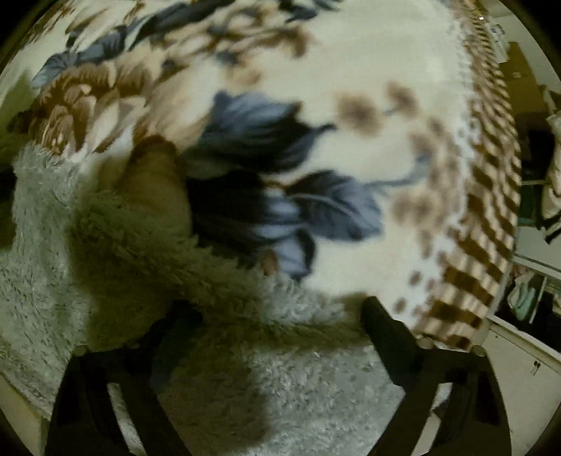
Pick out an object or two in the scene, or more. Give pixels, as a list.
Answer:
- pants (245,386)
- floral bedspread (350,70)

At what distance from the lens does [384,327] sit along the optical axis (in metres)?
0.077
